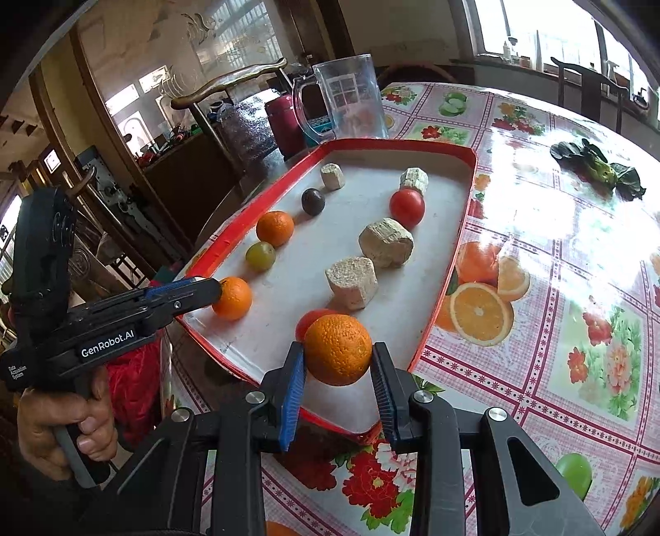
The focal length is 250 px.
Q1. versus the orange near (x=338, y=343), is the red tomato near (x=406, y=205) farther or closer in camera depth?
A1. Farther

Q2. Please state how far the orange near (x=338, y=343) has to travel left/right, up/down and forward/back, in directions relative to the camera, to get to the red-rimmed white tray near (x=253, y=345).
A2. Left 0.062 m, then down 0.019 m, then forward 0.067 m

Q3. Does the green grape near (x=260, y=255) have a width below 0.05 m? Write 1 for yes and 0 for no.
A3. 1

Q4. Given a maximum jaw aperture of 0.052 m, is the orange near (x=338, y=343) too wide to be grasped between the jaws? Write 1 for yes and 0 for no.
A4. 0

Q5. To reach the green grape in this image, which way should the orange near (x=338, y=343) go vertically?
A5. Up

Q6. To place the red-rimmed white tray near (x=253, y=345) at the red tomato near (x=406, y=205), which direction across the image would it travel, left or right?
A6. Right

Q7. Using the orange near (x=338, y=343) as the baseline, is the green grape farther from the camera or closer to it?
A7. Farther

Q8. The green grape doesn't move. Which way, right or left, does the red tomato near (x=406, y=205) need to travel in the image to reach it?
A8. Left

